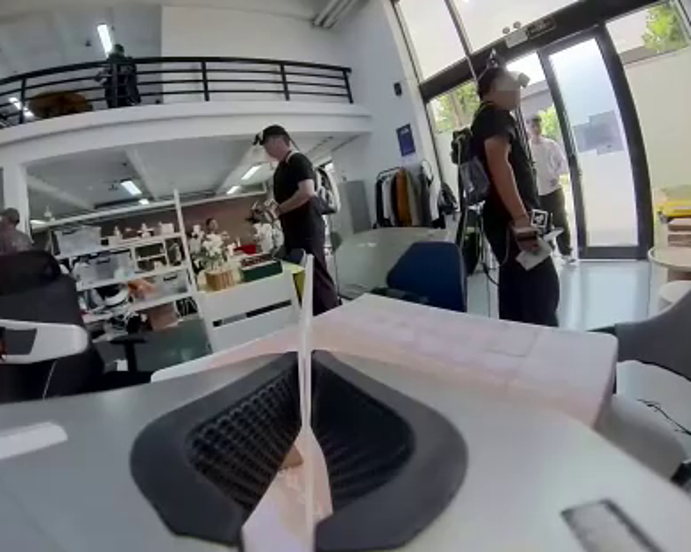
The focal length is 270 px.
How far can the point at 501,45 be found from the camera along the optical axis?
2.296m

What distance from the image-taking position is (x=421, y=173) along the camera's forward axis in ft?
11.340

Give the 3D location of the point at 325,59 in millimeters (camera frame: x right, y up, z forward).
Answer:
(-264, 3898, 3861)

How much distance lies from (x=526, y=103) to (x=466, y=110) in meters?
0.858

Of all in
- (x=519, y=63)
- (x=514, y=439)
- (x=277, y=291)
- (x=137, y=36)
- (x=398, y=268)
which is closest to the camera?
(x=514, y=439)

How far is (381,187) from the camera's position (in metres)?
3.865

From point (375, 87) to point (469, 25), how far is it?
5.886ft

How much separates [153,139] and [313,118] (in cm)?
232.6

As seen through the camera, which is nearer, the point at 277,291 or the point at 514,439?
the point at 514,439

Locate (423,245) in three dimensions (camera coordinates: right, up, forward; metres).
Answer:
(0.382, 0.139, 1.291)

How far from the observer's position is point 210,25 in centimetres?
270.3

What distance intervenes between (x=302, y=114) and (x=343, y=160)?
1683mm

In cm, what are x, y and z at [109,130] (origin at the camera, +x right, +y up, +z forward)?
(-276.0, 159.8, 210.4)

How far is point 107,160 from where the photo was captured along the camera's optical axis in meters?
2.859

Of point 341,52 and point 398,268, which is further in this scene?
point 341,52

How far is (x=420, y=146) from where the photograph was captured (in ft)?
11.756

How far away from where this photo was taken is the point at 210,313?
2.932 feet

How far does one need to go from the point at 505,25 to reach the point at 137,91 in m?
4.938

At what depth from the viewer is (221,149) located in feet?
12.523

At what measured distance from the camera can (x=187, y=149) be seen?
3.415 m

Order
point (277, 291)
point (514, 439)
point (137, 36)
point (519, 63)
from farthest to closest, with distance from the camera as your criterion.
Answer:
point (137, 36) > point (519, 63) > point (277, 291) > point (514, 439)

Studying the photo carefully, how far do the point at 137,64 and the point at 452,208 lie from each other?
4.869m

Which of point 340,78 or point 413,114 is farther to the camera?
point 340,78
